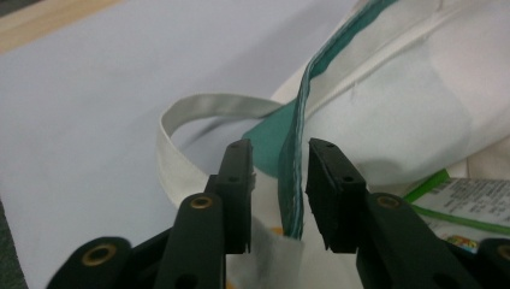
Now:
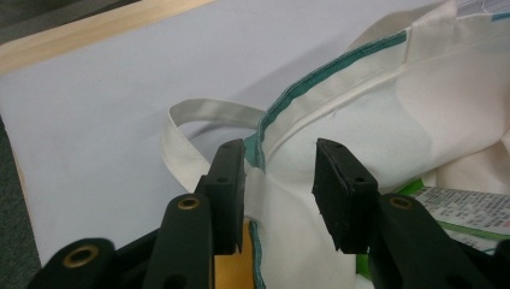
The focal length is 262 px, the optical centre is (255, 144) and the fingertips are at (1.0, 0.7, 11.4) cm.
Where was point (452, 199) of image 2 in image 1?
[484, 191]
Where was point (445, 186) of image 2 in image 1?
[480, 175]
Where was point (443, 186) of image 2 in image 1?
[476, 175]
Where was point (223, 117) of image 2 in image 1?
[220, 111]
